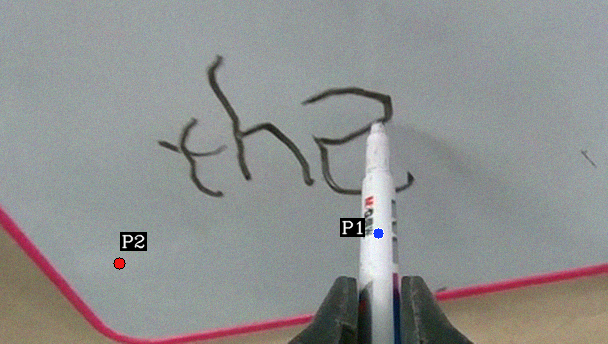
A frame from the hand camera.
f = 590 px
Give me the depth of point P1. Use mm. ~158 mm
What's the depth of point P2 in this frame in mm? ~268 mm
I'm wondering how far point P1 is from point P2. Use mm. ~150 mm
